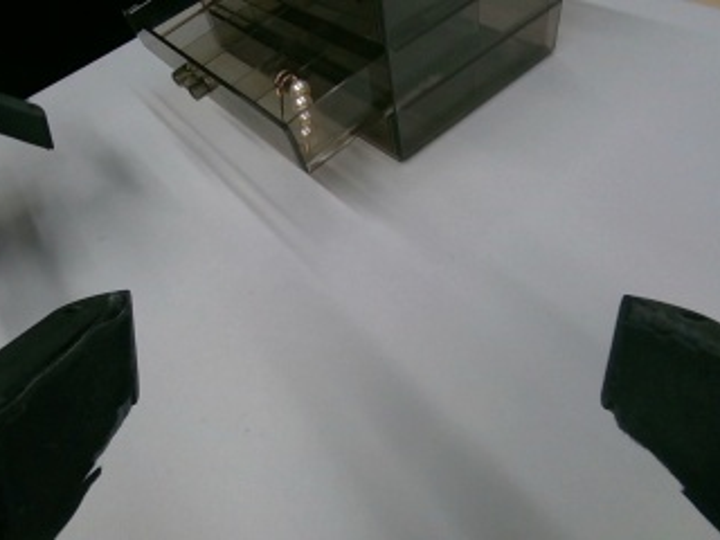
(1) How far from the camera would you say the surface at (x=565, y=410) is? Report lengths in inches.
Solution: 7.6 inches
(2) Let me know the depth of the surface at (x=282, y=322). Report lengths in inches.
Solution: 9.5 inches
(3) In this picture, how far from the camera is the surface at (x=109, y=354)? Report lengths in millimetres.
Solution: 72 millimetres
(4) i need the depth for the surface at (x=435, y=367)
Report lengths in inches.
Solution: 8.4 inches
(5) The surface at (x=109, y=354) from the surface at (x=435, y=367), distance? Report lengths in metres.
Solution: 0.159 metres
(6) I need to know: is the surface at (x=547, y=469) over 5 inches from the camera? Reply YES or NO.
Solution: YES
